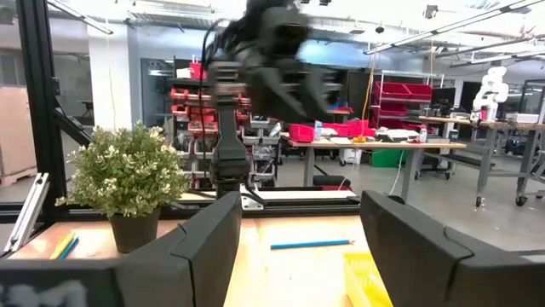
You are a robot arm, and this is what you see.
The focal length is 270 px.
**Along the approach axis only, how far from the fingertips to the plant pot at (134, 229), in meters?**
0.287 meters

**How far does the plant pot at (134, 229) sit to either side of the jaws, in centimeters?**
Left: 24.4 centimeters

